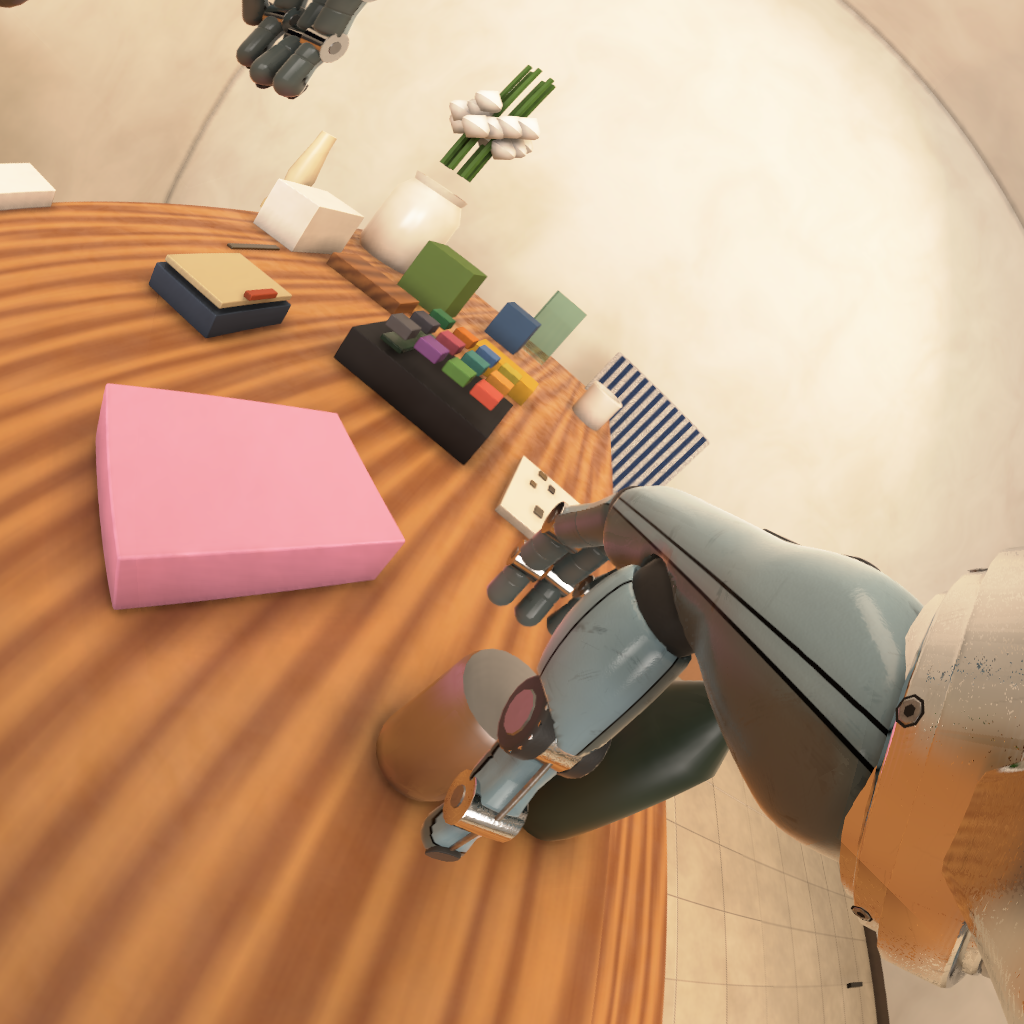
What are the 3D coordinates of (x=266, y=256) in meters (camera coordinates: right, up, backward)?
(-0.401, 0.418, -0.636)

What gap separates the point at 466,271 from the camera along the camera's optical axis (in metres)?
0.93

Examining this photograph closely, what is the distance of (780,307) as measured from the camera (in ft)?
5.11

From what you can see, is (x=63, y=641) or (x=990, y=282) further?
(x=990, y=282)

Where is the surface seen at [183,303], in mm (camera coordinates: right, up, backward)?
(-345, 219, -389)

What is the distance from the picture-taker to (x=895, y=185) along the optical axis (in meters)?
1.19

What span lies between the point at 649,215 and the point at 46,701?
197.1cm

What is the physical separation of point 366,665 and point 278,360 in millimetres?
358

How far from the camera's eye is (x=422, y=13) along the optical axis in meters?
1.21

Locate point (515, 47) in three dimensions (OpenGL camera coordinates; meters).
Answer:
(0.014, 1.837, -1.264)

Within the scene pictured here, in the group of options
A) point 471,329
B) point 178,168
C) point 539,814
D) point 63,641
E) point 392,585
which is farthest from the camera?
point 178,168

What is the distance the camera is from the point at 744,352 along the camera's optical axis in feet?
5.47

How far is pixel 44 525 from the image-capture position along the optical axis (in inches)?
7.34

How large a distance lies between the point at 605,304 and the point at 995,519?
94.86 inches

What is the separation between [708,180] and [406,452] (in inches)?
67.19

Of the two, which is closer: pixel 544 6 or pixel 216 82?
pixel 544 6

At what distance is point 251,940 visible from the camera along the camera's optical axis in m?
0.13

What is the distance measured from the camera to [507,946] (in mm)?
204

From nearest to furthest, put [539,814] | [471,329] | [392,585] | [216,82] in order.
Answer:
1. [539,814]
2. [392,585]
3. [471,329]
4. [216,82]

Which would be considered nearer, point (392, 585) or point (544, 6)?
point (392, 585)

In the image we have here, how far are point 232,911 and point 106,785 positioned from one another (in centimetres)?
8.2

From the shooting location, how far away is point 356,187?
1624mm

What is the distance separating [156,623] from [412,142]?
2.04 m
